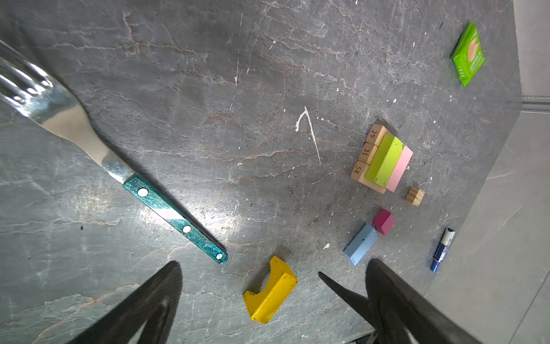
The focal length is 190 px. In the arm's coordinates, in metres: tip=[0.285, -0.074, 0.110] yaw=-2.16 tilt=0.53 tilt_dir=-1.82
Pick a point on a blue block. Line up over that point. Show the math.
Blue block: at (360, 248)
Going straight down, the gripper lands at: (219, 191)
Offset right in the image ≈ 0.210 m
Offset up in the image ≈ -0.138 m
Image right, in the arm's axes = (cos(yaw), sin(yaw)) = (cos(-2.16), sin(-2.16)) = (-0.556, -0.831)
Image up, in the arm's axes = (-sin(yaw), cos(yaw)) = (0.831, -0.556)
Move = offset right × image right + offset up × image up = 0.210 × (-0.556, -0.831) + (-0.138) × (0.831, -0.556) = (-0.231, -0.098) m
Target = tip + move = (0.285, -0.074) + (-0.231, -0.098) = (0.054, -0.172) m
Length of the move = √((-0.231)² + (-0.098)²) = 0.251 m
Lined up before the move (within 0.02 m)? 0.251 ≥ 0.02, so no
